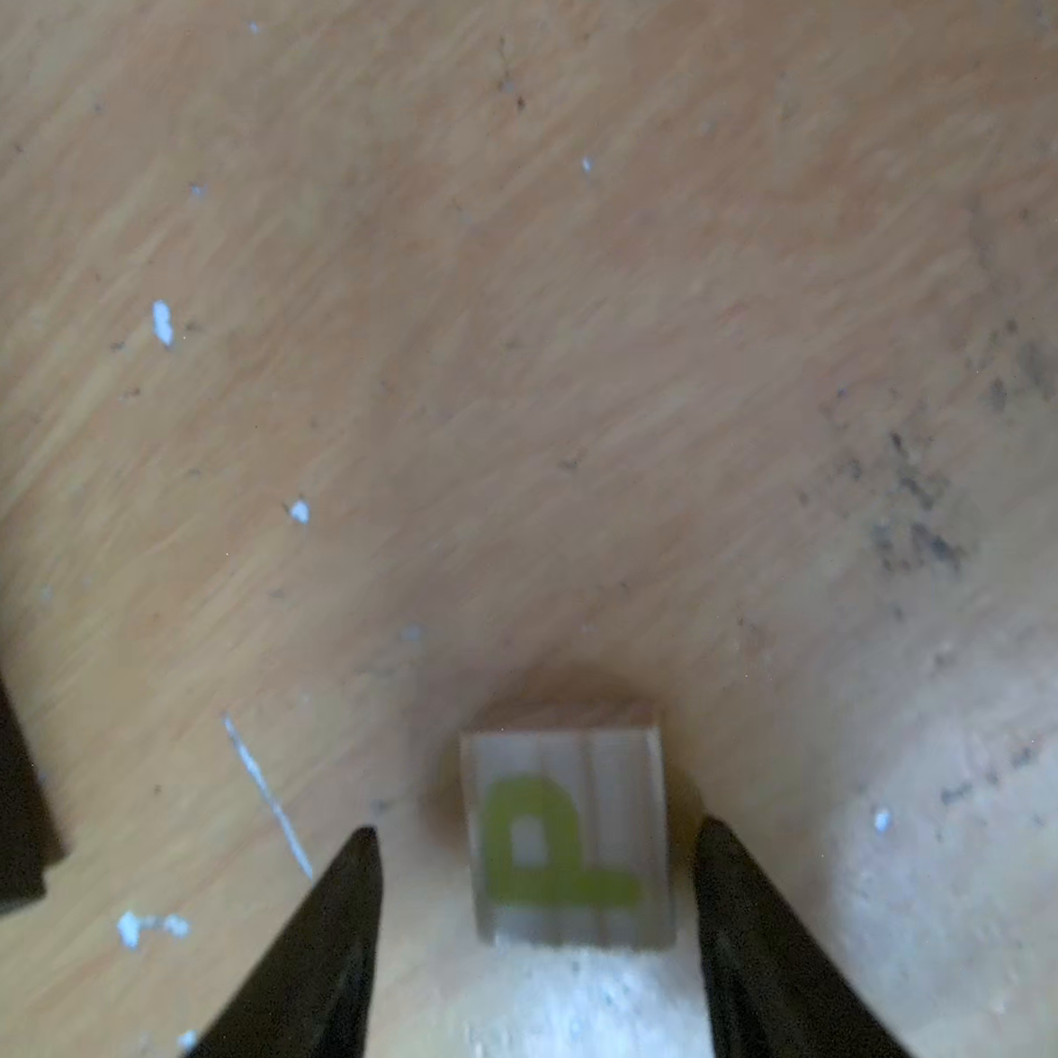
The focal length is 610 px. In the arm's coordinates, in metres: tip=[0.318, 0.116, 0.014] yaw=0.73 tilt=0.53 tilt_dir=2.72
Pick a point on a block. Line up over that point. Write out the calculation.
Block: at (558, 763)
Where the gripper would land: (516, 861)
Gap right in the picture ≈ 0.007 m
Gap up in the picture ≈ 0.015 m
Picture right, in the arm's axes = (cos(yaw), sin(yaw)) = (cos(0.73), sin(0.73)) = (0.745, 0.667)
Picture up, in the arm's axes = (-sin(yaw), cos(yaw)) = (-0.667, 0.745)
Move = gap right × picture right + gap up × picture up = 0.007 × (0.745, 0.667) + 0.015 × (-0.667, 0.745) = (-0.005, 0.016) m
Goal = tip + move = (0.318, 0.116) + (-0.005, 0.016) = (0.313, 0.132) m
Length of the move = √((-0.005)² + 0.016²) = 0.017 m
Lined up to begin with (within 0.02 m)? 0.017 < 0.02, so yes
